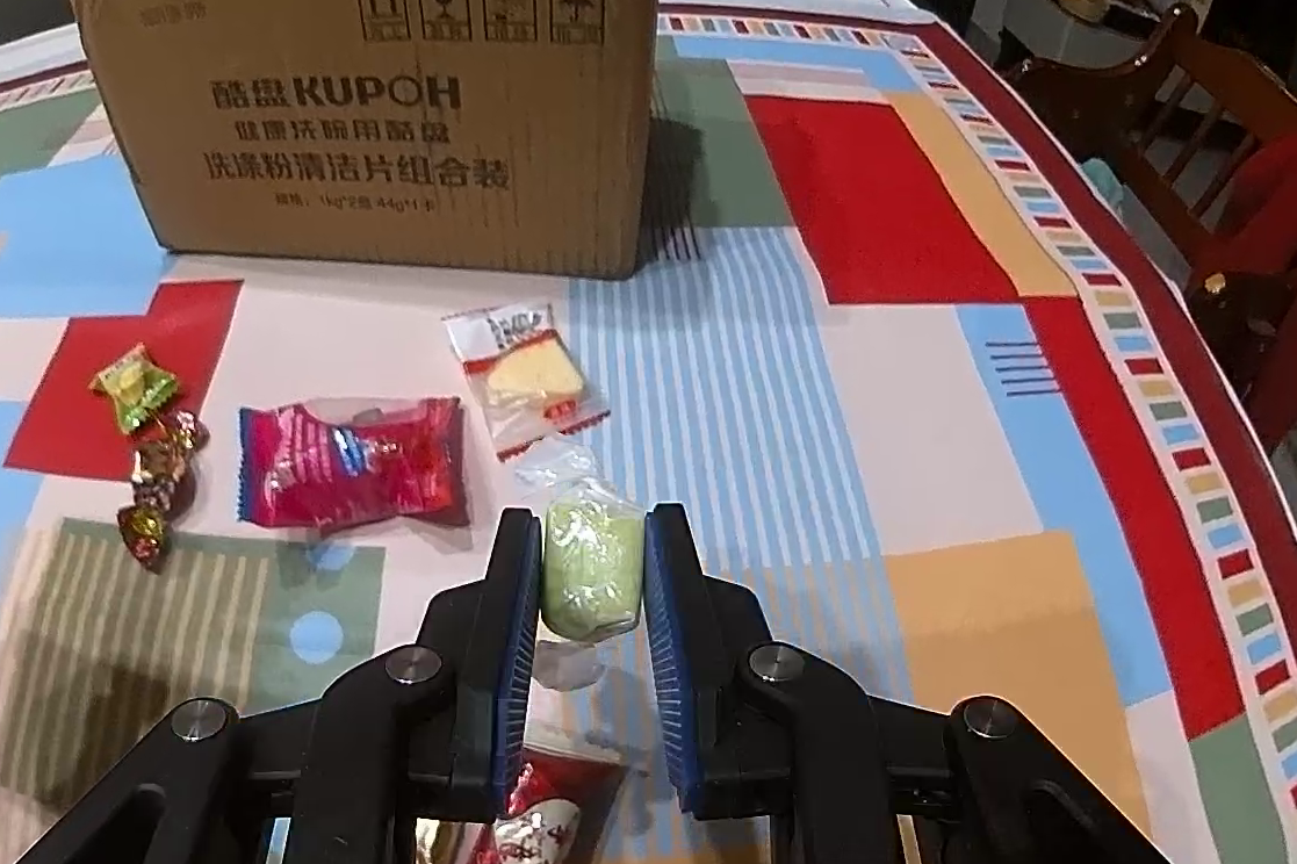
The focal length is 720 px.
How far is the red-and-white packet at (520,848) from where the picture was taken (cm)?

Approx. 13.8 centimeters

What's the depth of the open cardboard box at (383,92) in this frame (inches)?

Approx. 9.2 inches

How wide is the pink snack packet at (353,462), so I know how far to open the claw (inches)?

Approx. 1.6 inches

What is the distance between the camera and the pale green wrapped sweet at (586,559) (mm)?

Approx. 113 millimeters

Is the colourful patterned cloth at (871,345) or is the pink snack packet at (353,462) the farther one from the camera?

The colourful patterned cloth

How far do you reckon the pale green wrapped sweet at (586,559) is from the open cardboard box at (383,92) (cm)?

Approx. 18.6 centimeters

